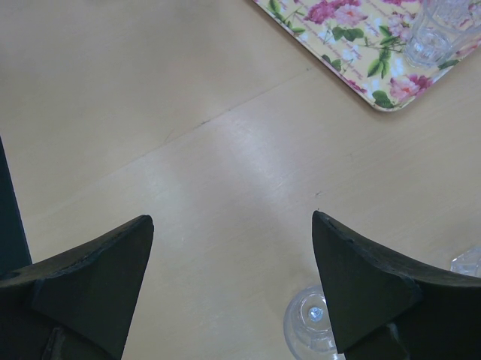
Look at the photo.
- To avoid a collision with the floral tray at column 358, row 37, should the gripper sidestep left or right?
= left
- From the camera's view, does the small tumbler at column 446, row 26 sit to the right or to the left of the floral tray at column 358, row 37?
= right
